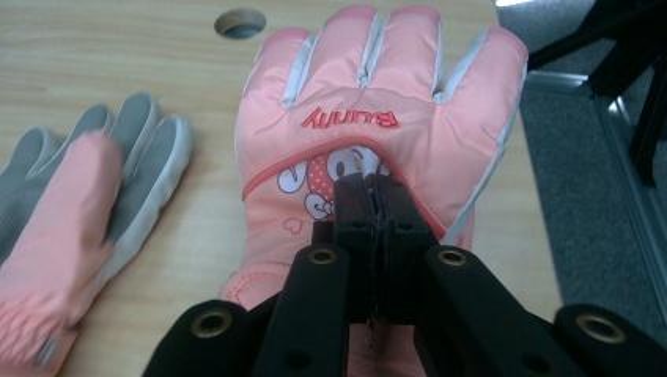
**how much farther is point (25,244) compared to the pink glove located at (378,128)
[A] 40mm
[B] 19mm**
A

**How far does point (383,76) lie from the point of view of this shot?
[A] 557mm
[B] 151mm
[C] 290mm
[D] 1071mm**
B

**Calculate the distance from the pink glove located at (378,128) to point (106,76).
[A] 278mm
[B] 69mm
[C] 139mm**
A

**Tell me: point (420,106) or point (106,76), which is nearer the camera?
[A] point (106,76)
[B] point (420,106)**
B

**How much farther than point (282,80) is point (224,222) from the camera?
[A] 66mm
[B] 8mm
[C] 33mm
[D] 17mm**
A

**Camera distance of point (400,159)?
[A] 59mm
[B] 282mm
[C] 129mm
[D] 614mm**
C

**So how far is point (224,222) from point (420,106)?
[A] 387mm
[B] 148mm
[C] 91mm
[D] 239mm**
B

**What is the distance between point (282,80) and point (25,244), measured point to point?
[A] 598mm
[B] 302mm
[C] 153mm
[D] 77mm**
C

